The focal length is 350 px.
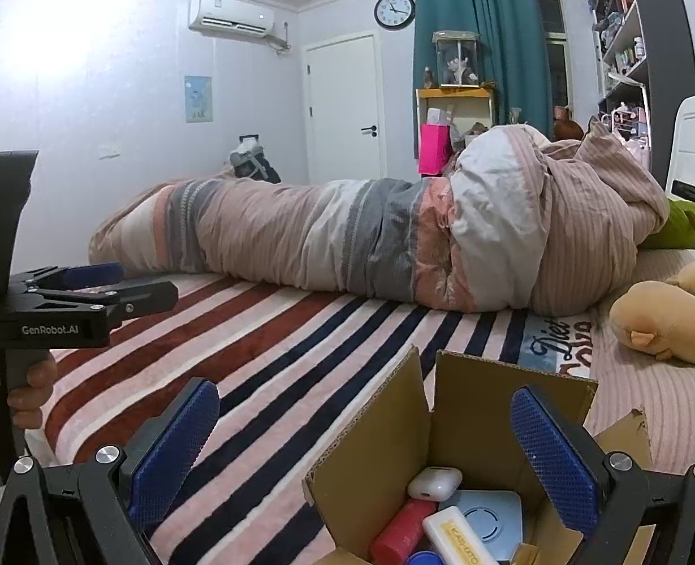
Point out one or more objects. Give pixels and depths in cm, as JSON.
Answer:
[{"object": "open box", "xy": [374, 441], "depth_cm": 21.5}, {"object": "striped bed", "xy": [272, 328], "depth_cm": 67.0}, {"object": "red tube", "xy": [400, 532], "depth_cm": 23.1}, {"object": "white case", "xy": [434, 482], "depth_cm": 27.1}]

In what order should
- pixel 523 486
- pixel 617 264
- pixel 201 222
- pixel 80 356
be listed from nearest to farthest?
pixel 523 486 → pixel 617 264 → pixel 80 356 → pixel 201 222

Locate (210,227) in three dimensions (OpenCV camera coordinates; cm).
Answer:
(-35.0, -14.0, 83.4)

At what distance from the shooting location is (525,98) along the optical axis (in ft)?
7.33

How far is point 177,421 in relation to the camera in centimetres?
8.6

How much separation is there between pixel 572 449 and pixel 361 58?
3.62 m

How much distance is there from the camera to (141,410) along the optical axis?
17.01 inches

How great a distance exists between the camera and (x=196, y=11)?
1.98 meters

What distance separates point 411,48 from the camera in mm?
2634

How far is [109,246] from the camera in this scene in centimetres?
86.2

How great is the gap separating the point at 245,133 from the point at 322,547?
3.19 meters

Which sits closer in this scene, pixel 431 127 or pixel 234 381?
pixel 234 381

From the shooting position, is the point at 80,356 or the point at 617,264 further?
the point at 80,356

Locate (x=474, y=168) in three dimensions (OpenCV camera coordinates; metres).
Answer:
(0.233, -0.211, 0.588)

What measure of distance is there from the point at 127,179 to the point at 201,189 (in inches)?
68.64

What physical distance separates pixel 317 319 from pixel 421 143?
2.34 m

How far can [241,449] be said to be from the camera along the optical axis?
14.96 inches

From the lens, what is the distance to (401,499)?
26.6 cm
